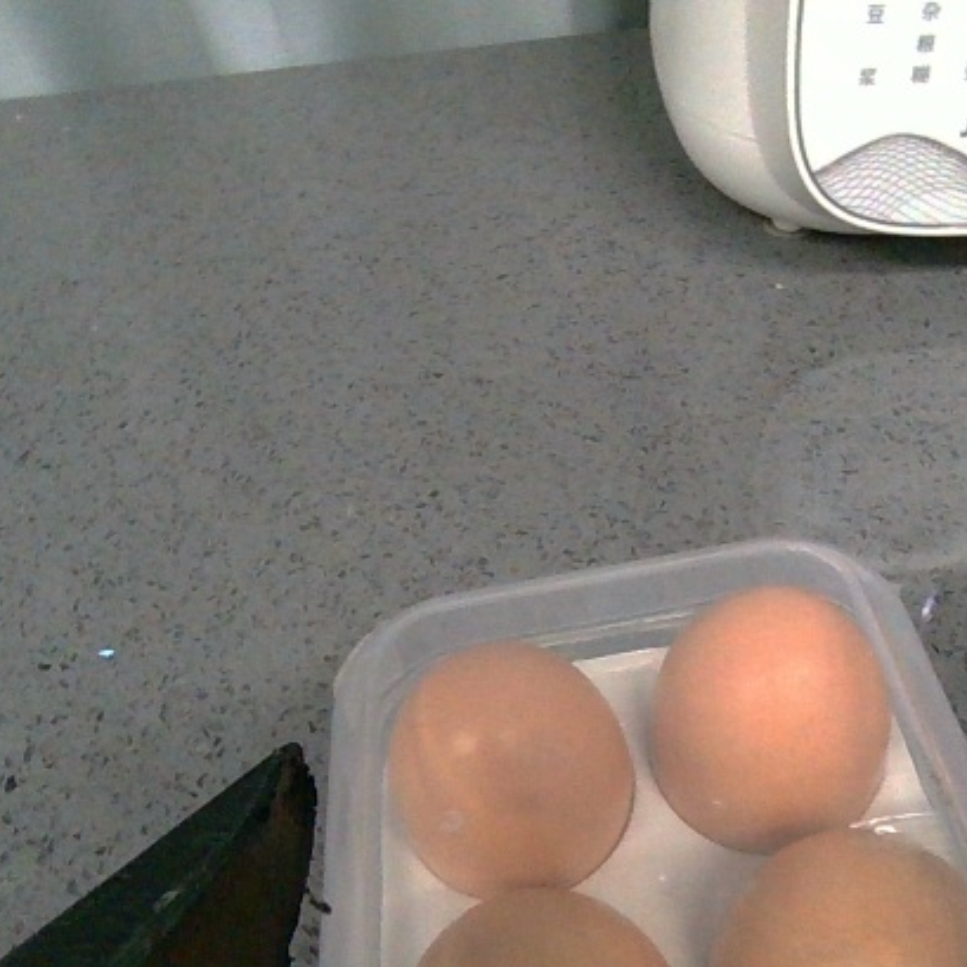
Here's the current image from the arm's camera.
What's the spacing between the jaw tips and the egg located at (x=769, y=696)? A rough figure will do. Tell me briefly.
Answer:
It's 50 mm.
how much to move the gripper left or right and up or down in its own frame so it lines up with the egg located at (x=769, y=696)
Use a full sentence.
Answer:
The gripper should go 17 mm to the right and 21 mm down.
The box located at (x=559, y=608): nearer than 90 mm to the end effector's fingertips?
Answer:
yes
